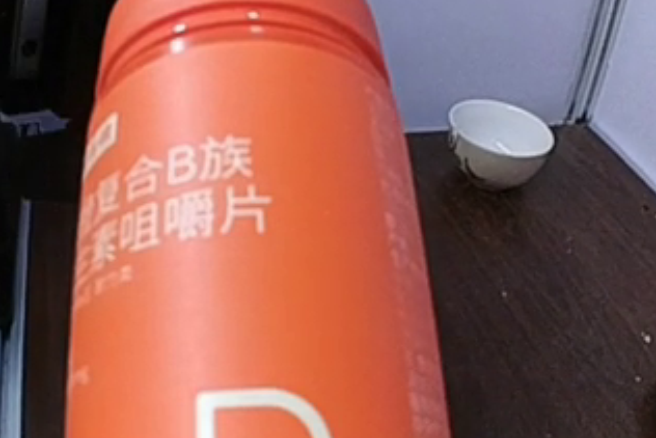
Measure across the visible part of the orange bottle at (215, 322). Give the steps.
Real span ≈ 4.4 cm
Opposite edges: (73, 322), (432, 322)
Span in the image = 432 − 73 = 359 px
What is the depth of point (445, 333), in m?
0.56
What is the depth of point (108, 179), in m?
0.09
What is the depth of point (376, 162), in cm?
9.0
